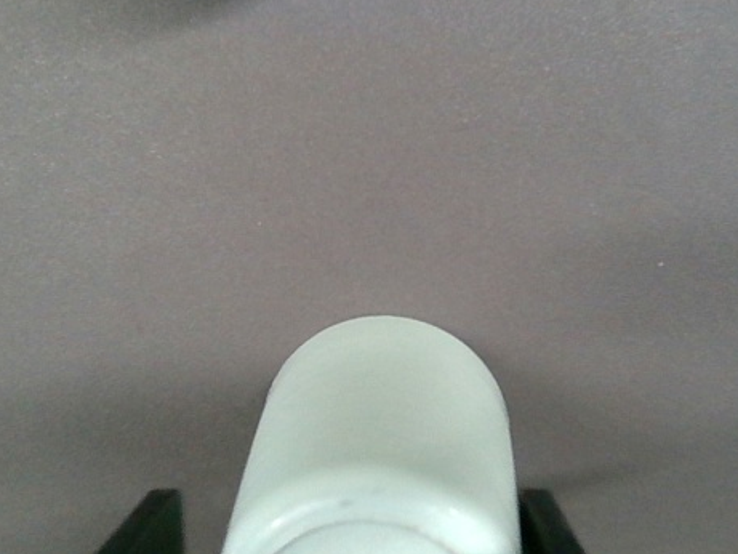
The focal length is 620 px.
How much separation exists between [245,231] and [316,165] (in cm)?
2.8

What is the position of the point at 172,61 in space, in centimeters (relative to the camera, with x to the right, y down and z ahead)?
(-5.5, -6.0, 17.5)

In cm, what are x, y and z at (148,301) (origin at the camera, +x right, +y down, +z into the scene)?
(-6.6, 0.7, 18.5)

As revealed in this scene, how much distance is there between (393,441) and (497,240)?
78 mm

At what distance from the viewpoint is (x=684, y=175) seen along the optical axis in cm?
17.3

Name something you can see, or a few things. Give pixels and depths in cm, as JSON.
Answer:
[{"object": "pale green cup", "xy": [372, 525], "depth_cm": 10.8}]

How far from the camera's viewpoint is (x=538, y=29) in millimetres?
169

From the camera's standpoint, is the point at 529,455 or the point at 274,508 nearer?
the point at 274,508

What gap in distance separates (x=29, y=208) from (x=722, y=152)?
0.199 metres

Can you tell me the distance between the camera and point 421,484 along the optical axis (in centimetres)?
11.1

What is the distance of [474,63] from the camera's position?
17.2 cm

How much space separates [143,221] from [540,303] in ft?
0.388

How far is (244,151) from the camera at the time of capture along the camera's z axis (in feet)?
0.583

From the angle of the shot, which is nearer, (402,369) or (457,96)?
(402,369)

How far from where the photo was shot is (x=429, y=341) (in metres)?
0.171

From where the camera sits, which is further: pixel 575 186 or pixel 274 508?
pixel 575 186

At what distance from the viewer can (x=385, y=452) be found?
0.388 feet

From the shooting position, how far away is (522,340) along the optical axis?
0.598 feet
